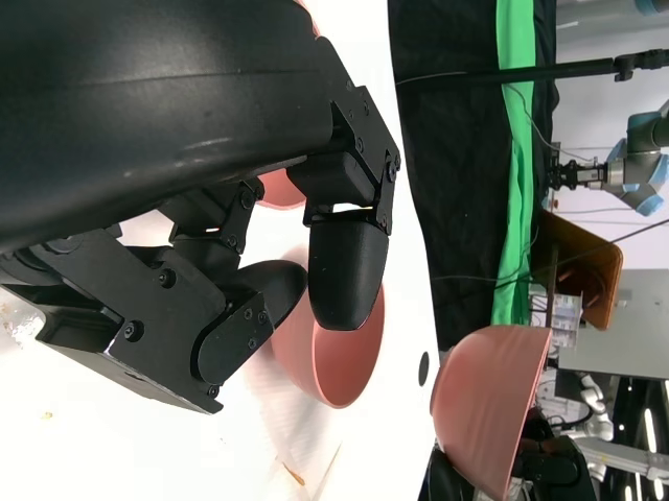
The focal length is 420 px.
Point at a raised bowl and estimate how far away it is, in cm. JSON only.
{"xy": [491, 402], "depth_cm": 23.6}
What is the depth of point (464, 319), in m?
1.104
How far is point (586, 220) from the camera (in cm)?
156.7
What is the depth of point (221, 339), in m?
0.096
